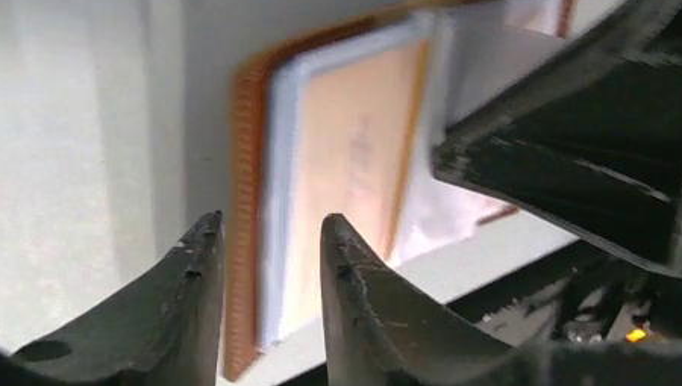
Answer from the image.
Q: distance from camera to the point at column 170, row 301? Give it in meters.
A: About 0.09 m from the camera.
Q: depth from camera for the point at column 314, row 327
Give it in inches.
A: Roughly 10 in from the viewpoint.
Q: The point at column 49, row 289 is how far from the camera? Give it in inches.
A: I'd say 7 in.
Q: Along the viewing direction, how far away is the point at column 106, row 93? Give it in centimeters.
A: The depth is 15 cm.
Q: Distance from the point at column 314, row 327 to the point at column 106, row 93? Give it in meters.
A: Roughly 0.13 m in a straight line.
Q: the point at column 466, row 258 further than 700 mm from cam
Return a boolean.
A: false
